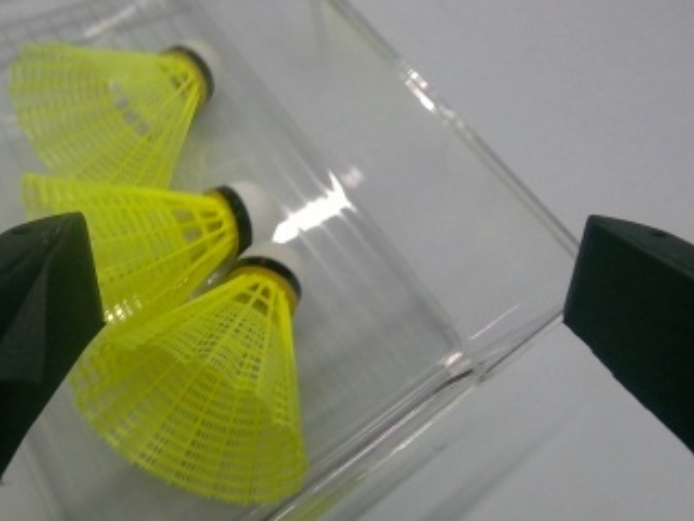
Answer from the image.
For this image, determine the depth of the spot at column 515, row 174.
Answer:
~24.9 centimeters
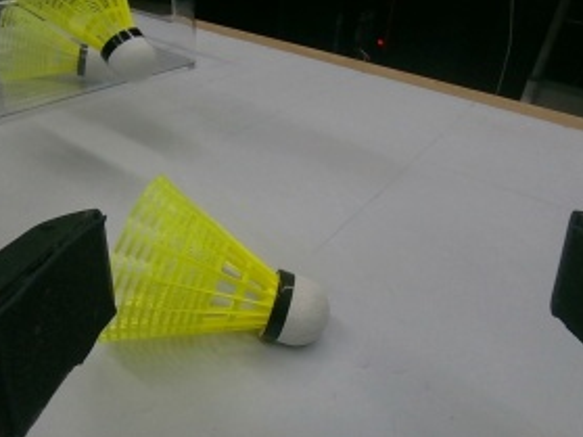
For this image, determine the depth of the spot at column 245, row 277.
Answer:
~16.6 centimeters
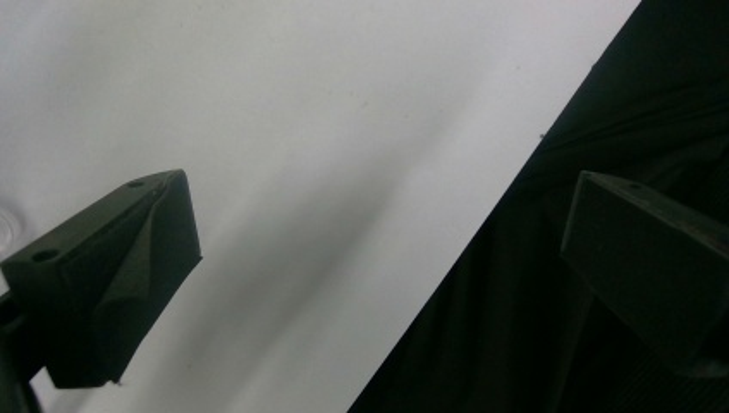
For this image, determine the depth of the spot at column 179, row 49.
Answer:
~11.4 centimeters
